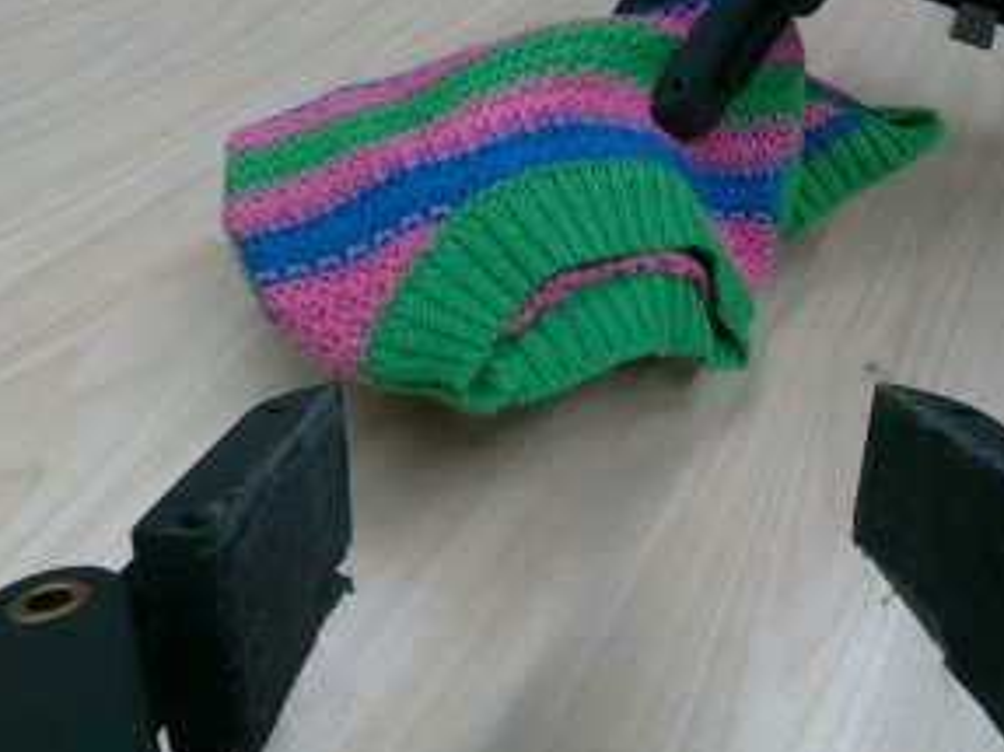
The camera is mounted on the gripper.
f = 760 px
The span of the green ribbing at [582, 215] from edge to edge is 47 mm.
End to end, the green ribbing at [582, 215] spans about 80 mm.
In this image, the depth of the knit is roughly 162 mm.
